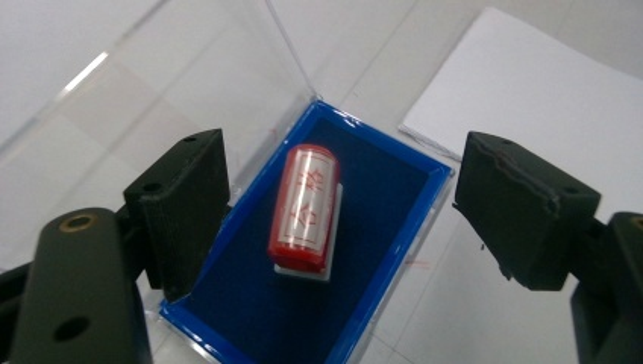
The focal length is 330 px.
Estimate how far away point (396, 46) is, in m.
0.212
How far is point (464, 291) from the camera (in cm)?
15.6
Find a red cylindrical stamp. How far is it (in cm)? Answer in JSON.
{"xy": [302, 220], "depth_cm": 10.4}
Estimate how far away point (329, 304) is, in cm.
14.5
